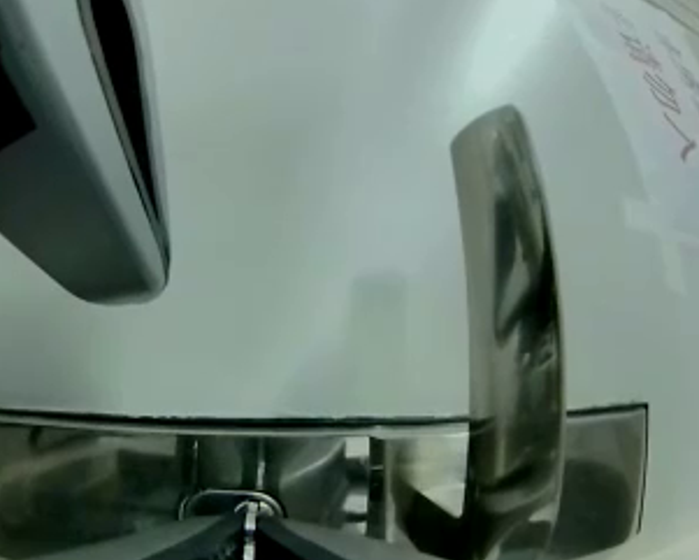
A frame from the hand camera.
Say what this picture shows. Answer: It shows a close-up of a metal lever handle and plate on a pale, door-like surface, with a grey object at the upper left.
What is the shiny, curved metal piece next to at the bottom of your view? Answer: A metal plate
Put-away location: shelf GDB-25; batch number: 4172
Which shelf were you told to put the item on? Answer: The item should go on shelf GDB-25.
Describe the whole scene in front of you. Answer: You are facing a pale, smooth surface that looks like a door, with a shiny metal lever handle and a metal plate along the bottom of the view. A grey object with a dark slot comes in at the upper left, and a paper with reddish handwriting is at the upper right. The tips of your gripper seem to show at the bottom edge.
Determine whether the handle near (519,340) is located at a distance greater than 4 centimetres from the camera. (Y/N) Answer: Y
